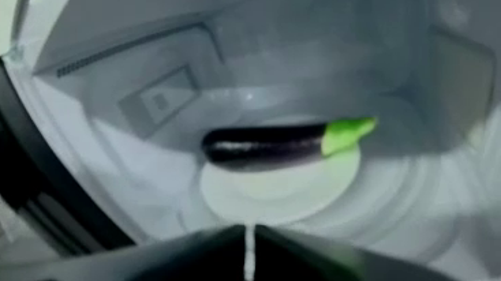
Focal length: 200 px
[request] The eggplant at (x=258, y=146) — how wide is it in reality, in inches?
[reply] about 1.3 in
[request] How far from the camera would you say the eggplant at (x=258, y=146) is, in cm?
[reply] about 17.8 cm
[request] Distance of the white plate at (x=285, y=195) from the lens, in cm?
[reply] about 16.4 cm
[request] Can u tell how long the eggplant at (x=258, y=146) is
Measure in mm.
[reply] about 138 mm
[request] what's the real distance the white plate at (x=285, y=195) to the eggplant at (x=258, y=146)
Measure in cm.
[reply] about 4.8 cm
